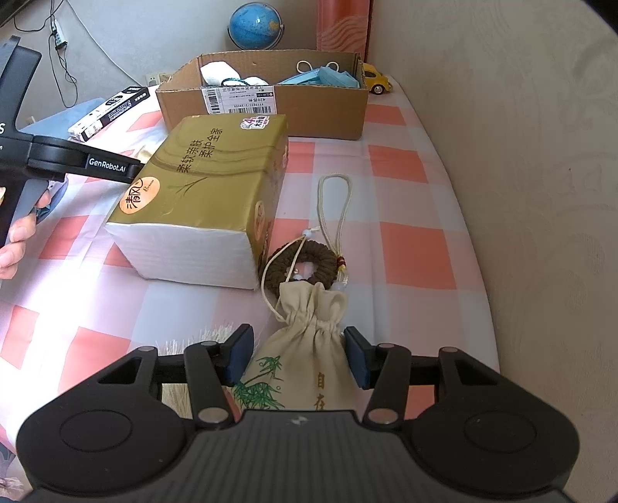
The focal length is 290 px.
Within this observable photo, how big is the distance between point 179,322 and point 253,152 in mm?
121

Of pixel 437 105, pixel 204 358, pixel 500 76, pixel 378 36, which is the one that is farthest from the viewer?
pixel 378 36

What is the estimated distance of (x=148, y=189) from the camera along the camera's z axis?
158 millimetres

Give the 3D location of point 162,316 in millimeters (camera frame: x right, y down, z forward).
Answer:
(-94, 34, 176)

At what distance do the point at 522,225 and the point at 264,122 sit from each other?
0.661 feet

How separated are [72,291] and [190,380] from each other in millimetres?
199

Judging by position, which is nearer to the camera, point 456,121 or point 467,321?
point 467,321

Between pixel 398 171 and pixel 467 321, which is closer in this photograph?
pixel 467 321

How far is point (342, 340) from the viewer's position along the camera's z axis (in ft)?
0.426

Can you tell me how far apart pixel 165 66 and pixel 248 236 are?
1414mm

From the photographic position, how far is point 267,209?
0.185 m

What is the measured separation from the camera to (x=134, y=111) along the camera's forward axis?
374mm

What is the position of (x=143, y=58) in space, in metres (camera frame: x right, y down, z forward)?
(-0.758, -0.990, 0.955)

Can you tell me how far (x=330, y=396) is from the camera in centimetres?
11.8

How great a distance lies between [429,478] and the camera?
37mm

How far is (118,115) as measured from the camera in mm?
367

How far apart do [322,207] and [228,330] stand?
12.2 centimetres

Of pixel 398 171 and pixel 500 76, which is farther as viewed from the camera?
pixel 398 171

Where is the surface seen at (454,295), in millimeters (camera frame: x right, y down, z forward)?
(109, 22, 183)

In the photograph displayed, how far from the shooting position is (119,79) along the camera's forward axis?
1027mm

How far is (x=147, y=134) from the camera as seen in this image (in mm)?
316

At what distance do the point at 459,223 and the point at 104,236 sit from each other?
31.8cm

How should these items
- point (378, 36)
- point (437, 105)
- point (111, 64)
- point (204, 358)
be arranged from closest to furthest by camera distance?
point (204, 358)
point (437, 105)
point (378, 36)
point (111, 64)
